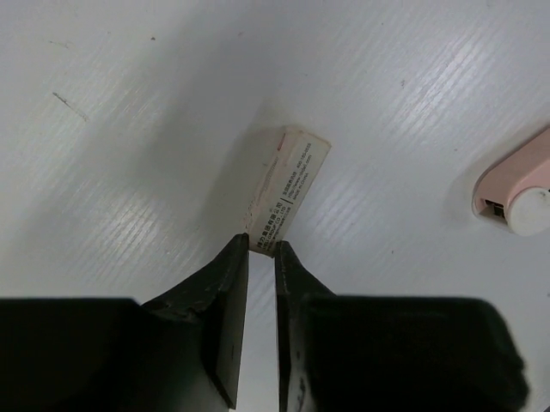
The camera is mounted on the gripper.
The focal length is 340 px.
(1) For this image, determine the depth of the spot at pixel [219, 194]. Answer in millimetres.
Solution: 163
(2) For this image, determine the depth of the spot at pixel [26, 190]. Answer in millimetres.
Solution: 148
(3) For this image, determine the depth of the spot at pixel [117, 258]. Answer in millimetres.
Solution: 164
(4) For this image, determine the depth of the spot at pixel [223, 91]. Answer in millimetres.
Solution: 150
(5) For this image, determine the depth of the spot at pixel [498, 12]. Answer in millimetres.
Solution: 161
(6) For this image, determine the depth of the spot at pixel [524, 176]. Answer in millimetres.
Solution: 166
